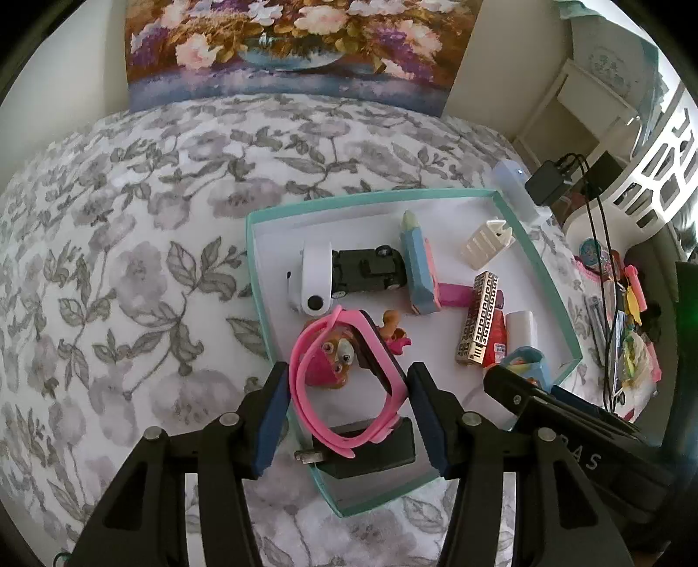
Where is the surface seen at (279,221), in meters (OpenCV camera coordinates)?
(-0.058, -0.066, 0.214)

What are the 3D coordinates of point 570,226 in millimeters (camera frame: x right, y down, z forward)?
(391, -129, 336)

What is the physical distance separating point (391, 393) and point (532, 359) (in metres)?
0.108

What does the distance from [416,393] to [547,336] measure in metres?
0.241

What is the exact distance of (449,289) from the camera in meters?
0.223

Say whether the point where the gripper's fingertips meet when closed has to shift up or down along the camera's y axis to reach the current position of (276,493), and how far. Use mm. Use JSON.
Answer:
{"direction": "down", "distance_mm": 101}

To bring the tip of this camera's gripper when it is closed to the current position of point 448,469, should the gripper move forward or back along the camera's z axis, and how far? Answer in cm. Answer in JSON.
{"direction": "back", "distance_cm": 7.0}

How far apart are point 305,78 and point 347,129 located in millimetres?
144

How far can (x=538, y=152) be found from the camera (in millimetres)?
466

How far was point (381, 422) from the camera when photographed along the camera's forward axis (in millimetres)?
115

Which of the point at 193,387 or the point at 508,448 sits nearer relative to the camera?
the point at 508,448

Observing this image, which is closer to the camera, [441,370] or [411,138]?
[441,370]

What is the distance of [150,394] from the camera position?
0.505 feet

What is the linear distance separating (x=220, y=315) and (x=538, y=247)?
0.394 m

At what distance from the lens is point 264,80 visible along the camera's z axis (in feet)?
1.028

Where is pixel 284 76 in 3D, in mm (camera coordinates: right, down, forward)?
(-102, -362, 312)

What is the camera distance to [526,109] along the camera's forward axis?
401mm

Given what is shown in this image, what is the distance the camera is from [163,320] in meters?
0.179

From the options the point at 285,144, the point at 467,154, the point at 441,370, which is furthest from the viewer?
the point at 467,154

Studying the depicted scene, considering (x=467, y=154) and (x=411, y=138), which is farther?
(x=467, y=154)

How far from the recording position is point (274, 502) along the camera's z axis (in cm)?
14.4

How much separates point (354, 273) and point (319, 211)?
7.0 centimetres

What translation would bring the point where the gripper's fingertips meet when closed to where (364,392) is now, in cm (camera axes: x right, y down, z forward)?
(1.2, 3.3, 5.6)

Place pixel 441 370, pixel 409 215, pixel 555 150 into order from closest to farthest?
pixel 441 370 < pixel 409 215 < pixel 555 150

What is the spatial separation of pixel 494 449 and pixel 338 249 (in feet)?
0.647

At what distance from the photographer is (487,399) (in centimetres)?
20.0

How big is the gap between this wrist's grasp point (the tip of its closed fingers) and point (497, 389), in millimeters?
91
